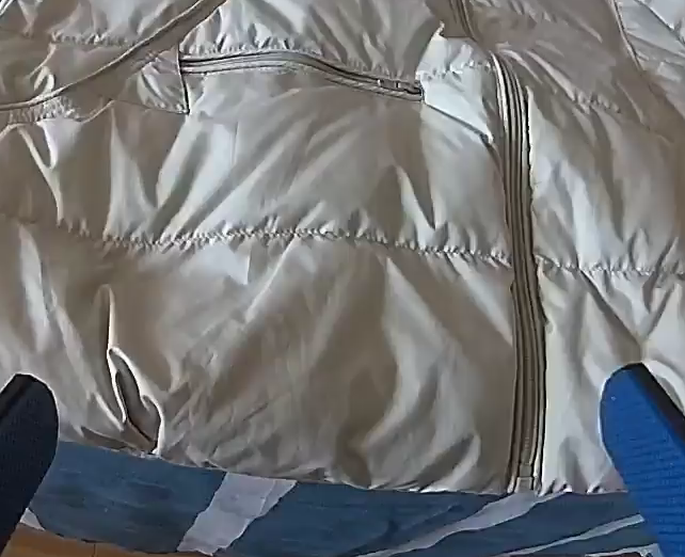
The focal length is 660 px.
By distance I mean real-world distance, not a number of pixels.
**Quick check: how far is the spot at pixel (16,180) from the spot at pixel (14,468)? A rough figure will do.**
roughly 0.17 metres

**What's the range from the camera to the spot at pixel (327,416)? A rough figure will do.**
roughly 0.21 metres

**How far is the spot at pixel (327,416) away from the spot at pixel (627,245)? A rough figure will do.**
roughly 0.15 metres

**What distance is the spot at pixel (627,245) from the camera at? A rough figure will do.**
roughly 0.27 metres

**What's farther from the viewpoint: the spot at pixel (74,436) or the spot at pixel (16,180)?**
the spot at pixel (16,180)

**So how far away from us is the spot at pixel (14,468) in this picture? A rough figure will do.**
roughly 0.09 metres

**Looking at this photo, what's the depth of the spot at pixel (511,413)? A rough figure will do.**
roughly 0.23 metres

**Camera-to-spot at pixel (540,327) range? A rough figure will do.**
roughly 0.25 metres

